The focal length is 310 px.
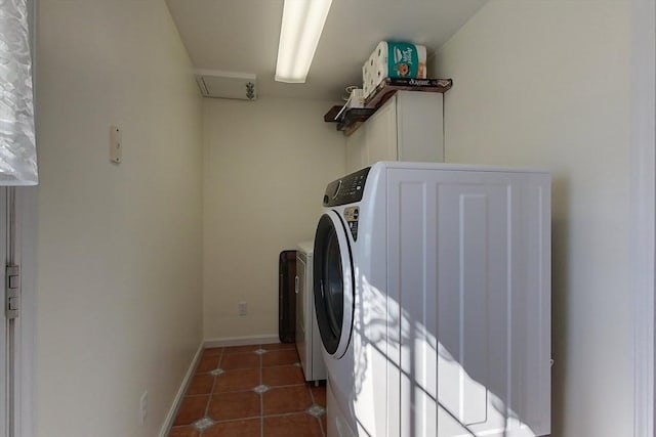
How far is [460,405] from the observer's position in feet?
3.45

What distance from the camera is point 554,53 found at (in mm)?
1244

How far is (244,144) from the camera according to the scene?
2.89 meters

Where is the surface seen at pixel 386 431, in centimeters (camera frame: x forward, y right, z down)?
(97, 19, 67)

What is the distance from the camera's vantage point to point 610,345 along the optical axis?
41.3 inches

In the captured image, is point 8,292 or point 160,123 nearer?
point 8,292

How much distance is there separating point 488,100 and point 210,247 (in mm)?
2462

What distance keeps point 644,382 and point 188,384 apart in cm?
242

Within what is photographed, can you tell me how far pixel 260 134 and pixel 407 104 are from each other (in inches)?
59.5

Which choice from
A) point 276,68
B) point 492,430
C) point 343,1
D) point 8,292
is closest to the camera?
point 8,292

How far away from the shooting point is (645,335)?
3.06 feet

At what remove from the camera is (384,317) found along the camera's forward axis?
0.98m

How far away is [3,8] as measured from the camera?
1.54ft

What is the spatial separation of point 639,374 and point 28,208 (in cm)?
173

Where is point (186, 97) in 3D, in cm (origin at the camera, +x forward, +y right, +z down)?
(216, -100, -85)

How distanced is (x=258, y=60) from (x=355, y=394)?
2197 millimetres

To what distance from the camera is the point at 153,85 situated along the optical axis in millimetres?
1507

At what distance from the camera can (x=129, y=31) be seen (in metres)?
1.24

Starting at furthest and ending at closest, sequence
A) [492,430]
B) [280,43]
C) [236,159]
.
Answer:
[236,159]
[280,43]
[492,430]

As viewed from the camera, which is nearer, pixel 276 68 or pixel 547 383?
pixel 547 383

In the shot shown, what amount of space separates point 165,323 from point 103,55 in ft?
4.34

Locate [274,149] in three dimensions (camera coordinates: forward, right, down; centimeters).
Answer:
(294, -52, -66)

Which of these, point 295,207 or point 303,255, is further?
point 295,207
